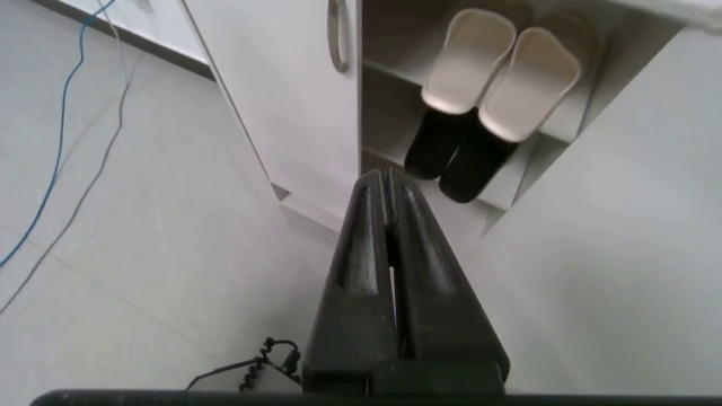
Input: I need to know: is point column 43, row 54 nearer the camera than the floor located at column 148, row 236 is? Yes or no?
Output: No.
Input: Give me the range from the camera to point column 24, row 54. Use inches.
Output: 53.0 in.
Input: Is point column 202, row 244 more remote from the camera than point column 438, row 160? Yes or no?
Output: Yes.
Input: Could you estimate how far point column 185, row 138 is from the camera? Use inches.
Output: 45.4 in.
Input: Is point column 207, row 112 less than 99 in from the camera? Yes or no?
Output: Yes.
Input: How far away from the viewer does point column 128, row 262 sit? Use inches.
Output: 40.3 in.
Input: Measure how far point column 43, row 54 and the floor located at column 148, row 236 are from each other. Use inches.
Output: 35.2 in.
